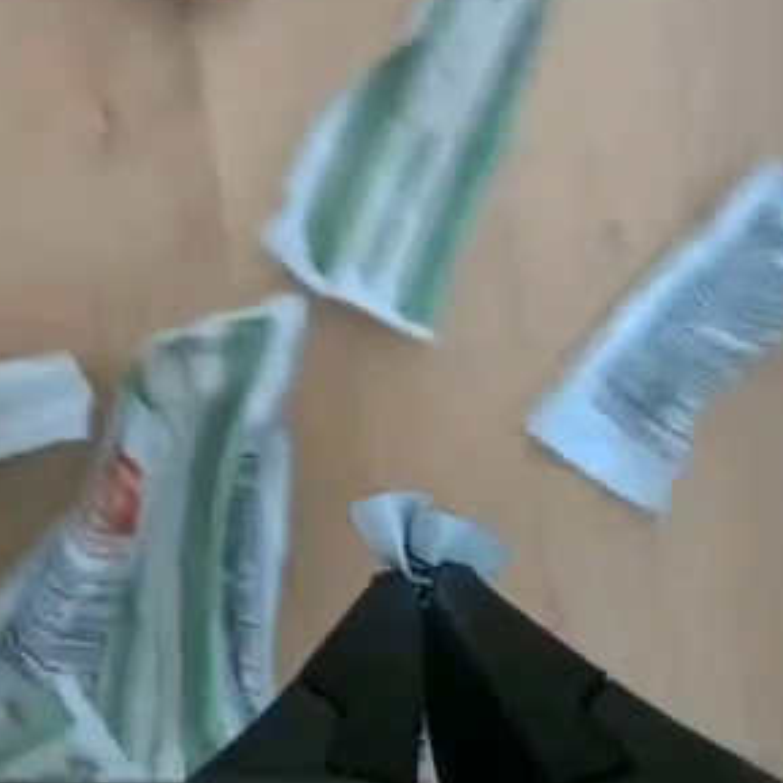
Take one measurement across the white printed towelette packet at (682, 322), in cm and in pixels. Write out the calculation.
True size ≈ 2.4 cm
Opposite edges: (641, 287), (742, 373)
Apparent size = sqrt((742 - 641)^2 + (373 - 287)^2) = 133 px
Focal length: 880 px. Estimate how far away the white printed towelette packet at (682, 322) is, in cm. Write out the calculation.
Depth = focal length * true size / apparent size = 880 * 2.4 / 133 = 15.9 cm
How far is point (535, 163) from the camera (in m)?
0.153
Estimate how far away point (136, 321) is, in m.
0.149
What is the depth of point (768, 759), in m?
0.165
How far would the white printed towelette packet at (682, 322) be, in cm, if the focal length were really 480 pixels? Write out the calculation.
Depth = focal length * true size / apparent size = 480 * 2.4 / 133 = 8.7 cm
